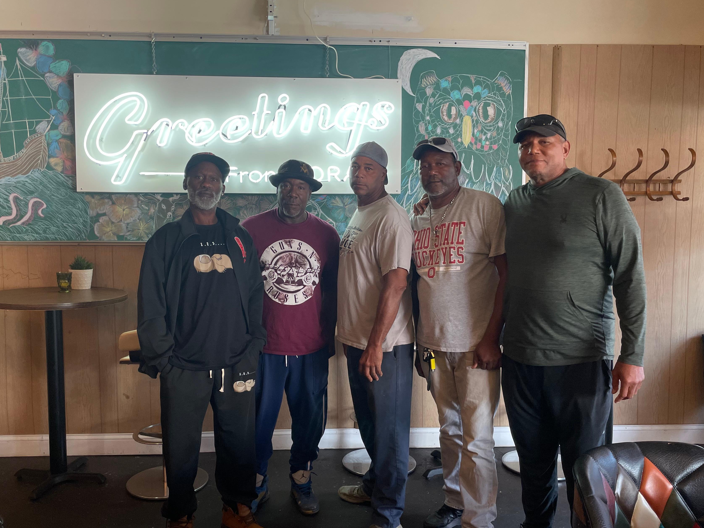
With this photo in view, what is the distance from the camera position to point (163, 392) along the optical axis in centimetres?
213

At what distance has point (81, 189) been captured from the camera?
9.92ft

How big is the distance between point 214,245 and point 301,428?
1.07m

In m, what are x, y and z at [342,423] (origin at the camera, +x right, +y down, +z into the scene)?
(-0.07, 1.09, 3.30)

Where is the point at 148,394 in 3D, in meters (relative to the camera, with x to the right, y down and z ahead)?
(-1.35, 0.87, 3.17)

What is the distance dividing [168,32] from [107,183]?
3.36 feet

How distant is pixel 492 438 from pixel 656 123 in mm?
2486

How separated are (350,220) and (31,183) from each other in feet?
6.60

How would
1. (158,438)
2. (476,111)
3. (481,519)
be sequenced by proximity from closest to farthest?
1. (481,519)
2. (158,438)
3. (476,111)

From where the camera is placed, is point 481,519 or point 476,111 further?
point 476,111

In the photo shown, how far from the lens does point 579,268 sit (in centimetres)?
195

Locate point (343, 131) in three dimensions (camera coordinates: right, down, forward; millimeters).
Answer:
(-61, -850, 3221)

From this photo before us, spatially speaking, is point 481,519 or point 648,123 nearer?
point 481,519

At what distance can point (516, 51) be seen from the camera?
3.35 m

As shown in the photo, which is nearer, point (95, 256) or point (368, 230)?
point (368, 230)

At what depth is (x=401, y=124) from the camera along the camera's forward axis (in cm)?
328

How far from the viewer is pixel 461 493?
2297 millimetres

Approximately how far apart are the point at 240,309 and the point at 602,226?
1518 millimetres

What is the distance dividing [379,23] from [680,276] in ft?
8.63

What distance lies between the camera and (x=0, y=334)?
3.05m

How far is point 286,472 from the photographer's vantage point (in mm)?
2969

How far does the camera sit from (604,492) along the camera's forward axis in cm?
124

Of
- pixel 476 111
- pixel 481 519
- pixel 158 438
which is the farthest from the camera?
pixel 476 111
